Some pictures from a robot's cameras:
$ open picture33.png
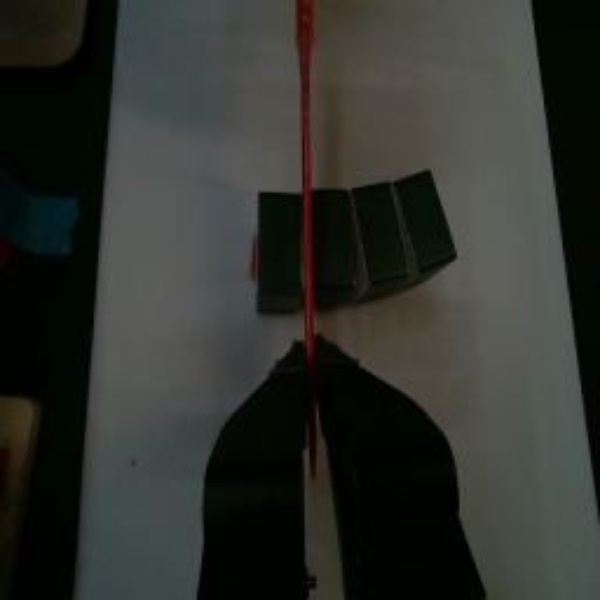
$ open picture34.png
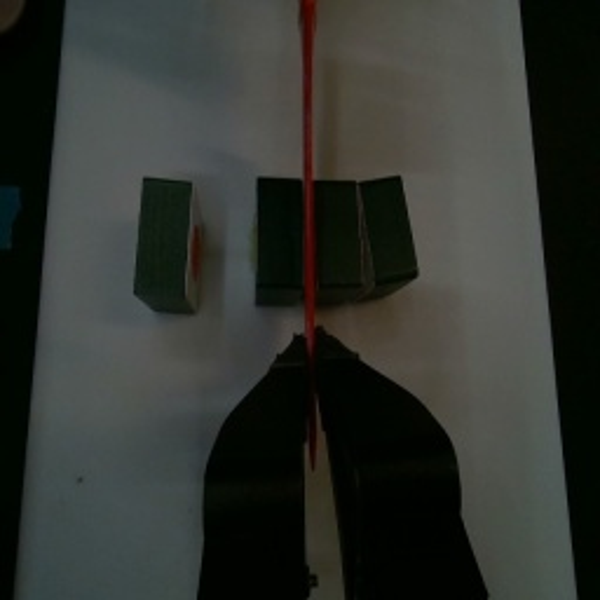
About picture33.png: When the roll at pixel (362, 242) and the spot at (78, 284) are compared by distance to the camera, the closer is the roll at pixel (362, 242).
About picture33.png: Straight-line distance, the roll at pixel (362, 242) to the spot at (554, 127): six inches.
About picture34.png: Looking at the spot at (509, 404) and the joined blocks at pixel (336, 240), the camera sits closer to the joined blocks at pixel (336, 240).
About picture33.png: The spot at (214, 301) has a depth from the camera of seven inches.
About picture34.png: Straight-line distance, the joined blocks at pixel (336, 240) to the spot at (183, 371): three inches.
